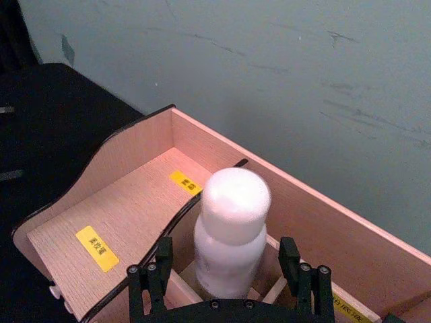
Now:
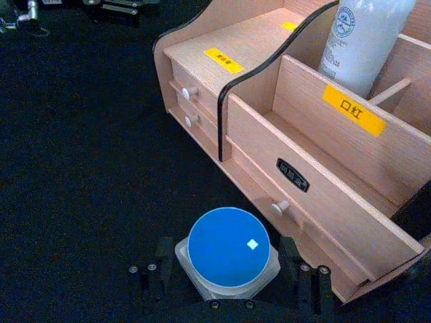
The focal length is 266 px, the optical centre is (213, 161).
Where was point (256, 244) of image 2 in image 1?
out of view
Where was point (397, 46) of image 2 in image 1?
[268, 248]
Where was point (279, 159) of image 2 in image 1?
out of view
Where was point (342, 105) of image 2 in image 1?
out of view
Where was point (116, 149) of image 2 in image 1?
out of view
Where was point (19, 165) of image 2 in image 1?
out of view
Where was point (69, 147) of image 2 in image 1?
out of view
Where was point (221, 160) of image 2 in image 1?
out of view
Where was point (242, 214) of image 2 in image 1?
out of view
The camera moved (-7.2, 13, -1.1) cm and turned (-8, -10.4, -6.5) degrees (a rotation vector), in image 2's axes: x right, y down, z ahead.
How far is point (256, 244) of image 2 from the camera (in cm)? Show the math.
In image 1: out of view, so can't triangulate
Depth ≈ 17.0 cm
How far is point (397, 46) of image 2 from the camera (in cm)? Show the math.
In image 1: (268, 248)
Lens distortion: small
Corrected for the turn = (268, 248) rotated by (8, 10.4, 6.5) degrees = (309, 220)
Parallax in y = 220 - 46 = 174 px
Pixels from centre = 220 - 161 = 59 px
Depth = (focal length * move down - pixels from centre * move ahead) / parallax = (266 * 13 - 59 * (-1.1)) / 174 = (3458 - (-64.9)) / 174 = 3522.9 / 174 = 20.2 cm
